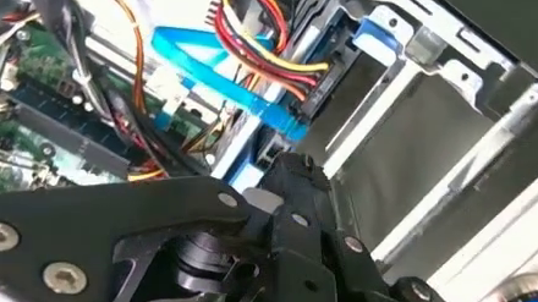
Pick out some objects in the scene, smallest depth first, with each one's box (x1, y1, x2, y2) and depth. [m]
black cable: [68, 1, 114, 121]; 0.274 m
black cable: [105, 83, 209, 176]; 0.294 m
green circuit board: [17, 26, 204, 139]; 0.332 m

